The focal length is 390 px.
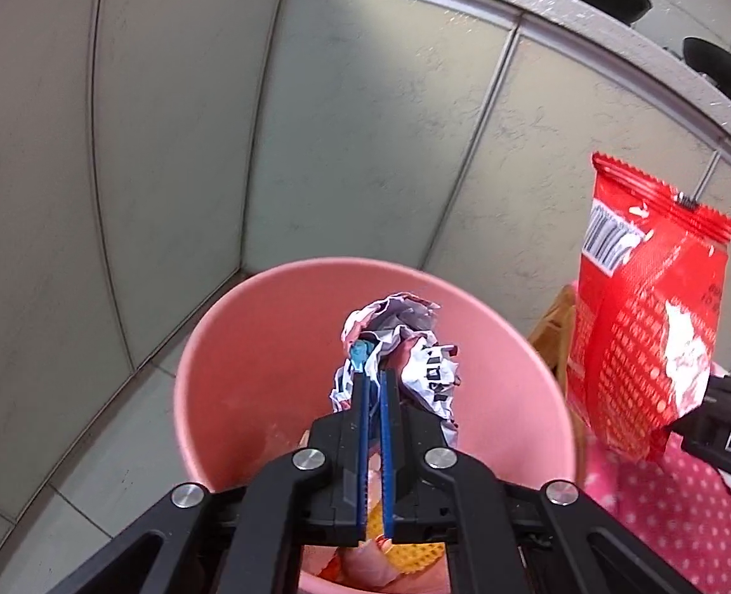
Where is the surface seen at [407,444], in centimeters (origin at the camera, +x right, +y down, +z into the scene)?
(1.0, 3.5, 8.8)

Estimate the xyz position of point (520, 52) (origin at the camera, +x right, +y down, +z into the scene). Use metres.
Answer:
(0.228, -0.360, 0.463)

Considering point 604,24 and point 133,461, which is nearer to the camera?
point 604,24

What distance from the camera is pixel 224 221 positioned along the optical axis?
71.8 cm

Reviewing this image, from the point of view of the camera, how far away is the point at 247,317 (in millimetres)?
235

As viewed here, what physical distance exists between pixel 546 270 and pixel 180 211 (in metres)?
0.632

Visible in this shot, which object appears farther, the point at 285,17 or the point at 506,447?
the point at 285,17

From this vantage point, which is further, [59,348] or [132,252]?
[132,252]

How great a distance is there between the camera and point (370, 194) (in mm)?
677

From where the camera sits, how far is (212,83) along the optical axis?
0.481 meters

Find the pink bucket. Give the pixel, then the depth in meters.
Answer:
[245,345], 0.244 meters

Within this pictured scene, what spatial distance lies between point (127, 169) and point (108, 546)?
48.0 centimetres

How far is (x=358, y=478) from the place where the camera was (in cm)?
7.7

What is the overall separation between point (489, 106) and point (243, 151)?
0.438m

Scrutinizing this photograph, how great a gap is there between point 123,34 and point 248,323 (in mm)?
349

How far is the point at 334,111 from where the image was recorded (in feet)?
1.993

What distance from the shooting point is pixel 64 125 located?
0.278 meters

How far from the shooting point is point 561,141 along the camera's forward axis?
1.704ft
